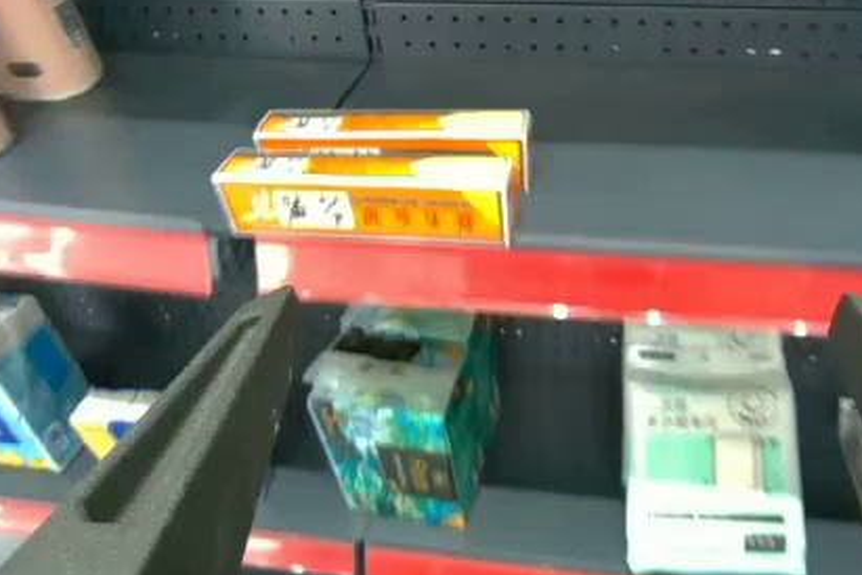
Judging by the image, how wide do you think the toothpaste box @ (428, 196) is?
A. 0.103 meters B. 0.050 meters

B

